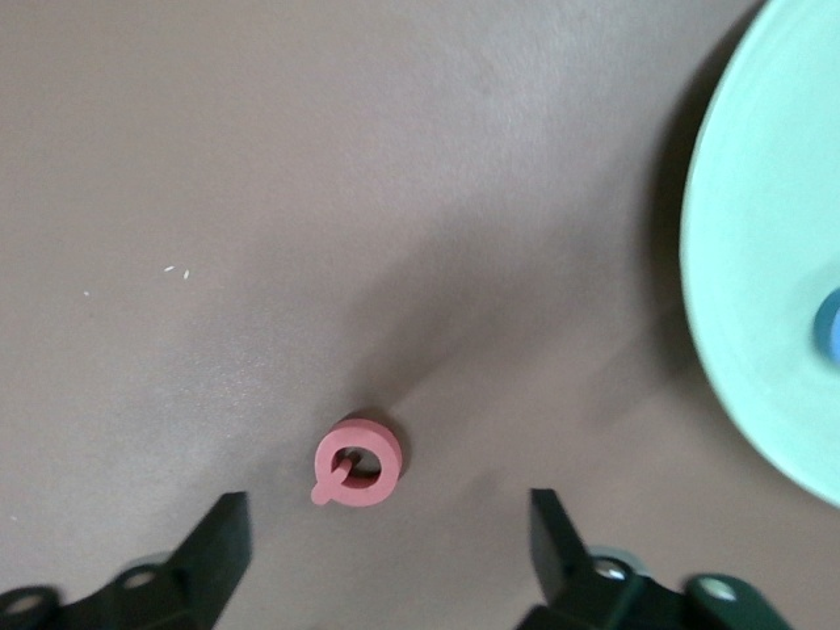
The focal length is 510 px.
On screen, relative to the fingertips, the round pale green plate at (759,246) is higher.
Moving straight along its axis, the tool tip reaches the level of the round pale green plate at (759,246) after 10mm.
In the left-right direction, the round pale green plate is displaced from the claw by 121mm right.
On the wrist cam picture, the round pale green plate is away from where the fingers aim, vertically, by 82mm up.
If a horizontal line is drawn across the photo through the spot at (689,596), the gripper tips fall above it.
